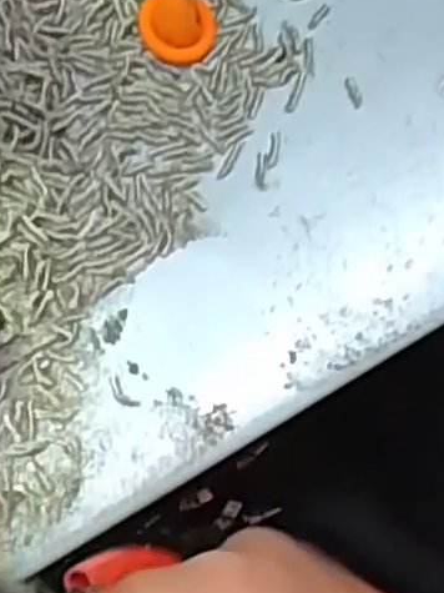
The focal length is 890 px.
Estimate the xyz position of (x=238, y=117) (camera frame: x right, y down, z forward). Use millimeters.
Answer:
(5, -46, 239)

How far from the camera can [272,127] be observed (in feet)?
0.78

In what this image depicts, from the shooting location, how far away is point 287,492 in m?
0.46

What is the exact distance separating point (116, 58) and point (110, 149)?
2.5 centimetres

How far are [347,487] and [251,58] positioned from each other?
285mm

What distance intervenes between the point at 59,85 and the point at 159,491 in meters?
0.11

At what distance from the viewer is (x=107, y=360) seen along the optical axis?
8.88 inches

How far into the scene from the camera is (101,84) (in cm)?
23.9

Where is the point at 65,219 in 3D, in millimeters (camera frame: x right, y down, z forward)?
(-40, -19, 230)

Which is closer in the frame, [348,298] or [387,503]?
[348,298]

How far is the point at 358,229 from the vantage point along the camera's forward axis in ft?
0.76

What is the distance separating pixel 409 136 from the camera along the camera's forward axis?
0.24m

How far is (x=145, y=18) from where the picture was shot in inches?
9.43

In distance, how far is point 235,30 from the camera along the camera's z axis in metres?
0.24

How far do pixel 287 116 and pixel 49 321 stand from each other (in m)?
0.08

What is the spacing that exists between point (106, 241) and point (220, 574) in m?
0.09

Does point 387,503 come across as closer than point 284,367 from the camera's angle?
No

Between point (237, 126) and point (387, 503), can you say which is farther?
point (387, 503)

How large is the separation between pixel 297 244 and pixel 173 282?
34mm

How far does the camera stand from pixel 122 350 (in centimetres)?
22.6

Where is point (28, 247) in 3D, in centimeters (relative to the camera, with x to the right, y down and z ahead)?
(-4.9, -1.2, 22.7)
